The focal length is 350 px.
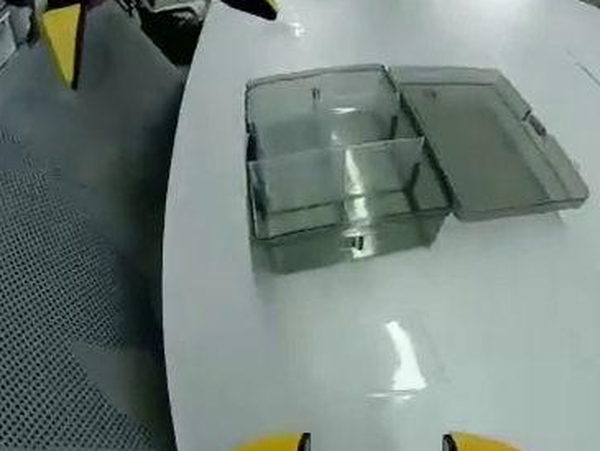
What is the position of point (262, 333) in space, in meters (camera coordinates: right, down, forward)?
(-0.024, 0.065, 0.205)

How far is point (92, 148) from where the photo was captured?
266 mm

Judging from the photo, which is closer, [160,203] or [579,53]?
[160,203]

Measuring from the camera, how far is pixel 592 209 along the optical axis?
0.749 feet

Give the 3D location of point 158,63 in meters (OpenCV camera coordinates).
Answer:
(-0.173, -0.195, 0.357)

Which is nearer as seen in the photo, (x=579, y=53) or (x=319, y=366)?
(x=319, y=366)

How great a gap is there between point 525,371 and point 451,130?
188 mm

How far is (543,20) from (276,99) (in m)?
0.618

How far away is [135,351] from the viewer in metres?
0.211

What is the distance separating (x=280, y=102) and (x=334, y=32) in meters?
0.207

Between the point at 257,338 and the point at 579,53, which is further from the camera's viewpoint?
the point at 579,53

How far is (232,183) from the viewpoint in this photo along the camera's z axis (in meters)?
0.276

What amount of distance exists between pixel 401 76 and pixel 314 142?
97mm

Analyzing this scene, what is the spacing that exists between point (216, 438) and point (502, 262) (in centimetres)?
22.1

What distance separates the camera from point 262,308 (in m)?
0.214

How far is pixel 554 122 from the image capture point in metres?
0.295

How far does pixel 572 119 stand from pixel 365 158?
0.954 ft

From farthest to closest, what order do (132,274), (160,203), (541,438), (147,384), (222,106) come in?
1. (222,106)
2. (160,203)
3. (132,274)
4. (147,384)
5. (541,438)

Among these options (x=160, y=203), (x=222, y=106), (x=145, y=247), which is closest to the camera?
(x=145, y=247)

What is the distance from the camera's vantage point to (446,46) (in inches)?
15.16

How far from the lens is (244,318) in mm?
212

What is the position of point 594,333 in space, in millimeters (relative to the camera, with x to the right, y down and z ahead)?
(206, 70, 171)

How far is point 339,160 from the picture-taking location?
21.9 centimetres
